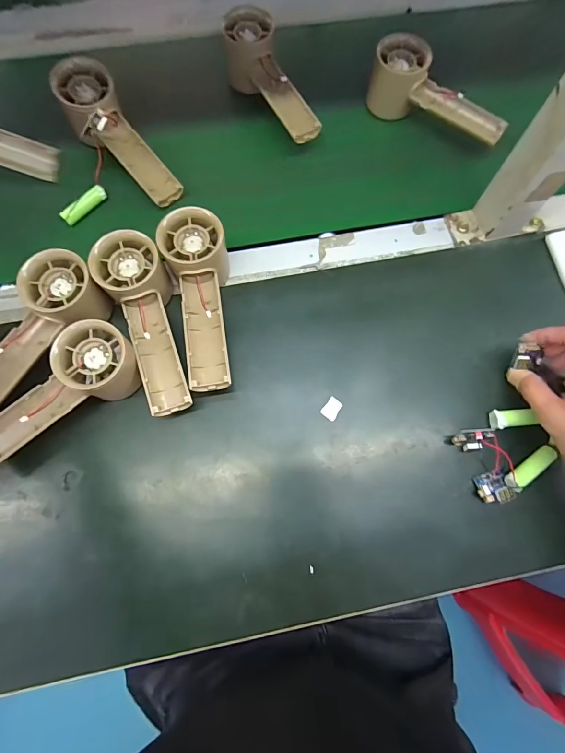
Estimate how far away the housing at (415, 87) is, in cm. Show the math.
Edge pixels: (367, 90), (508, 124)
Actual size ≈ 15.8 cm
Size in the image = sqrt((508 - 367)^2 + (124 - 90)^2) = 145 px
Focal length ≈ 370 px
Depth = focal length * actual size / size in the image = 370 * 15.8 / 145 = 40.3 cm
